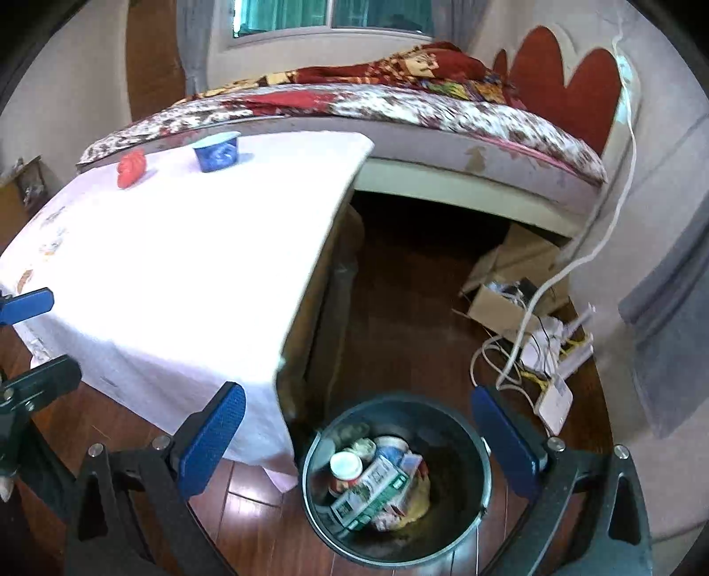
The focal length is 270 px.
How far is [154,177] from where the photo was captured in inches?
15.13

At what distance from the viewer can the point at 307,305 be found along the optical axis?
0.193 m

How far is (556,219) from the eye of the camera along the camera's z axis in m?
0.634

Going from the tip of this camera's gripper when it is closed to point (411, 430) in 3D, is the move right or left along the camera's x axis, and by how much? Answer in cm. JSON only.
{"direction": "right", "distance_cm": 9.2}

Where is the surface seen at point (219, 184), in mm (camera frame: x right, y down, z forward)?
(-194, -170, 322)

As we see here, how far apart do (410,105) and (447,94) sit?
29.24 inches

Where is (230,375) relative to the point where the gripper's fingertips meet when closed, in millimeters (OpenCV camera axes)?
(-80, 7, 25)

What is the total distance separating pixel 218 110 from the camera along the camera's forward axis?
51.8 cm

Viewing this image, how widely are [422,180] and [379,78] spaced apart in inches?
37.19

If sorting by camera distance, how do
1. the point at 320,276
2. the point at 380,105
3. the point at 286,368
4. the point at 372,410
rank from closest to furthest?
the point at 286,368 → the point at 320,276 → the point at 372,410 → the point at 380,105

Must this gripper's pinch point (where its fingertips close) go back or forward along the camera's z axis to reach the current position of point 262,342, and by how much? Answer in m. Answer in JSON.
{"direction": "forward", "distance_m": 0.031}

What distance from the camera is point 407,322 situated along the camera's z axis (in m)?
0.742

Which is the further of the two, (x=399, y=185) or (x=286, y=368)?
(x=399, y=185)

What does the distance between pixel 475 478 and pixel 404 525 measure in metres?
0.195

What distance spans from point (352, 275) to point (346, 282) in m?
0.031

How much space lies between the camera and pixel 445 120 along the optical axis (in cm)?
50.1

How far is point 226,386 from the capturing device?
101mm

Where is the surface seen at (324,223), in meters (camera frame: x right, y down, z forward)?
(-0.031, -0.078, 0.249)

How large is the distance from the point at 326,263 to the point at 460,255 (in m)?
0.829

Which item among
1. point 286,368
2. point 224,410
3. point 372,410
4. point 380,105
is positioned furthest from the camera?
point 380,105

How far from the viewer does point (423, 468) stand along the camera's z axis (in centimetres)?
42.0

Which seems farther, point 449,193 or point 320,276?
point 449,193

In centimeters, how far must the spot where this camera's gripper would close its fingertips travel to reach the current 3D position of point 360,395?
50.1

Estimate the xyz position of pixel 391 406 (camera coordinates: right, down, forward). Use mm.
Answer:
(48, 140, 361)

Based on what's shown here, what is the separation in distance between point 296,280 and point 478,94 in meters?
1.347

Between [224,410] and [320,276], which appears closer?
[224,410]

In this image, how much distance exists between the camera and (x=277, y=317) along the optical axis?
17.3 cm
